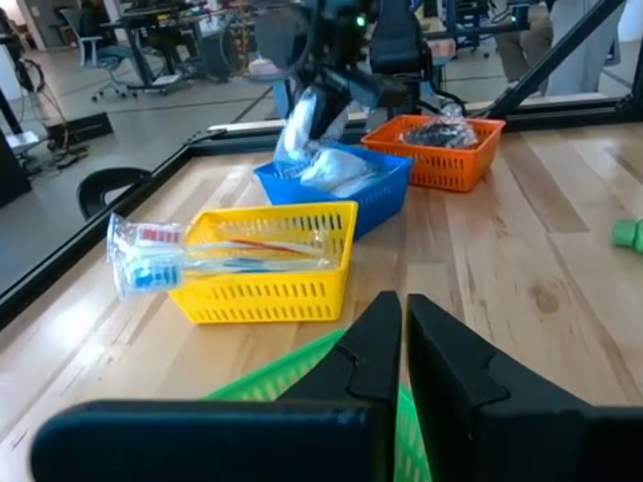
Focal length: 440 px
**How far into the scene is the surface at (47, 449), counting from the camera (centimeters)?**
It's roughly 3.7 cm from the lens.

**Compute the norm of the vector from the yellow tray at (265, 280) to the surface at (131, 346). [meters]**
That's roughly 0.132 m.

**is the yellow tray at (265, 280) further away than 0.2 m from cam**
Yes

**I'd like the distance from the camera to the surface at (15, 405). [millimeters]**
Estimated at 333 mm.

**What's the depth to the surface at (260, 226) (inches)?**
The depth is 16.6 in.

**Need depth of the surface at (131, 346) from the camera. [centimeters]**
I'd estimate 36.9 cm.

